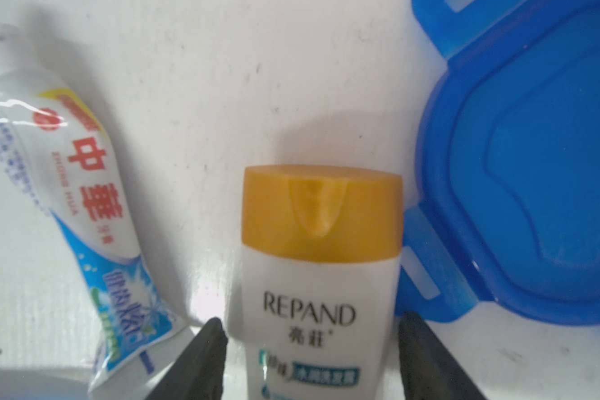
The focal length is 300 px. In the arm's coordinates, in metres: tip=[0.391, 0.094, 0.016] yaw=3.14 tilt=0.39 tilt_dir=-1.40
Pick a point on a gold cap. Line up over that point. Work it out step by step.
Gold cap: at (322, 216)
Going straight down, the gripper lands at: (296, 333)
Gap right in the picture ≈ 0.007 m
Gap up in the picture ≈ 0.042 m
Picture right, in the arm's axes = (cos(yaw), sin(yaw)) = (cos(3.14), sin(3.14)) = (-1.000, 0.002)
Picture up, in the arm's axes = (-sin(yaw), cos(yaw)) = (-0.002, -1.000)
Move = gap right × picture right + gap up × picture up = 0.007 × (-1.000, 0.002) + 0.042 × (-0.002, -1.000) = (-0.007, -0.042) m
Goal = tip + move = (0.391, 0.094) + (-0.007, -0.042) = (0.384, 0.052) m
Length of the move = √((-0.007)² + (-0.042)²) = 0.043 m
Lined up to begin with (within 0.02 m)? 0.043 ≥ 0.02, so no
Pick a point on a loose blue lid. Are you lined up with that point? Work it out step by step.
Loose blue lid: at (586, 158)
Going straight down, the gripper lands at: (296, 333)
Gap right in the picture ≈ 0.075 m
Gap up in the picture ≈ 0.053 m
Picture right, in the arm's axes = (cos(yaw), sin(yaw)) = (cos(3.14), sin(3.14)) = (-1.000, 0.002)
Picture up, in the arm's axes = (-sin(yaw), cos(yaw)) = (-0.002, -1.000)
Move = gap right × picture right + gap up × picture up = 0.075 × (-1.000, 0.002) + 0.053 × (-0.002, -1.000) = (-0.075, -0.053) m
Goal = tip + move = (0.391, 0.094) + (-0.075, -0.053) = (0.316, 0.041) m
Length of the move = √((-0.075)² + (-0.053)²) = 0.092 m
Lined up (within 0.02 m)? 0.092 ≥ 0.02, so no
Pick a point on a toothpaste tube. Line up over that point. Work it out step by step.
Toothpaste tube: at (81, 178)
Going straight down, the gripper lands at: (296, 333)
Gap right in the picture ≈ -0.062 m
Gap up in the picture ≈ 0.046 m
Picture right, in the arm's axes = (cos(yaw), sin(yaw)) = (cos(3.14), sin(3.14)) = (-1.000, 0.002)
Picture up, in the arm's axes = (-sin(yaw), cos(yaw)) = (-0.002, -1.000)
Move = gap right × picture right + gap up × picture up = -0.062 × (-1.000, 0.002) + 0.046 × (-0.002, -1.000) = (0.062, -0.046) m
Goal = tip + move = (0.391, 0.094) + (0.062, -0.046) = (0.453, 0.048) m
Length of the move = √(0.062² + (-0.046)²) = 0.077 m
Lined up to begin with (within 0.02 m)? 0.077 ≥ 0.02, so no
